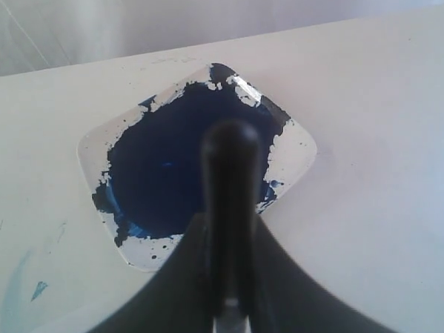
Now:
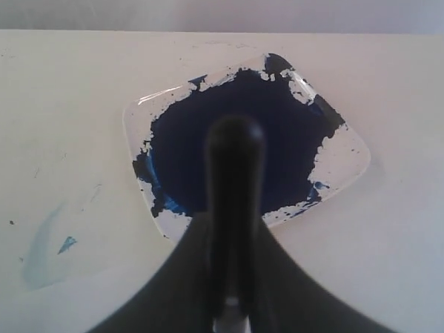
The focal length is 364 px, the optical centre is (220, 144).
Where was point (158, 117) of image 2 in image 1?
[113, 145]
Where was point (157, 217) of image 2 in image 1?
[121, 246]
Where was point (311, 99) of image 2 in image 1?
[258, 101]
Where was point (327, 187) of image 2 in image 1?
[282, 184]
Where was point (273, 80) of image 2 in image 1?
[220, 89]
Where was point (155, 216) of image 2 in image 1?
[119, 245]
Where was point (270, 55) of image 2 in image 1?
[213, 65]
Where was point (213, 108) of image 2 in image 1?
[166, 127]
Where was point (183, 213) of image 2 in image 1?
[148, 237]
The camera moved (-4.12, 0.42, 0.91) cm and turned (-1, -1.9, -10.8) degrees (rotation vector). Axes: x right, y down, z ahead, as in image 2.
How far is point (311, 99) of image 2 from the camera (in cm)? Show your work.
In image 1: (258, 101)
Lens distortion: small
Corrected for the turn = (258, 101) rotated by (1, 1.9, 10.8) degrees = (278, 103)
Disparity in x = 278 - 311 = -33 px
Pixels from centre = 278 - 220 = 58 px
Depth = (focal length * move right - pixels from centre * move ahead) / disparity = (364 * (-4.12) - 58 * 0.91) / (-33) = (-1499.68 - 52.78) / (-33) = -1552.46 / (-33) = 47.0 cm
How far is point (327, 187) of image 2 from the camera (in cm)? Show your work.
In image 1: (282, 184)
Lens distortion: small
Corrected for the turn = (282, 184) rotated by (1, 1.9, 10.8) degrees = (286, 190)
Disparity in x = 286 - 327 = -41 px
Pixels from centre = 286 - 220 = 66 px
Depth = (focal length * move right - pixels from centre * move ahead) / disparity = (364 * (-4.12) - 66 * 0.91) / (-41) = (-1499.68 - 60.06) / (-41) = -1559.74 / (-41) = 38.0 cm
